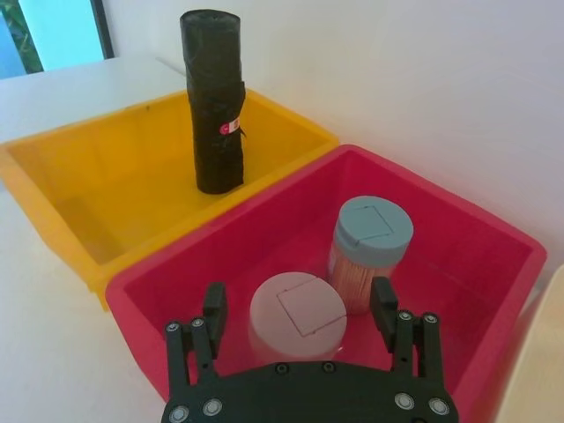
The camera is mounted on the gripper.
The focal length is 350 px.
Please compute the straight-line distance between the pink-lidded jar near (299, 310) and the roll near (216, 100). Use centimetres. 18.6
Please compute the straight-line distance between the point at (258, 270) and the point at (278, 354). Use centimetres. 13.2
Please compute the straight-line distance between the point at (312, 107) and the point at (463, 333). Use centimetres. 28.1
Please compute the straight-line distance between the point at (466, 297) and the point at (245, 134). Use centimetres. 28.6
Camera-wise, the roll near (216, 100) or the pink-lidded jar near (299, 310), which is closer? pink-lidded jar
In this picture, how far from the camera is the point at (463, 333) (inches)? 10.5
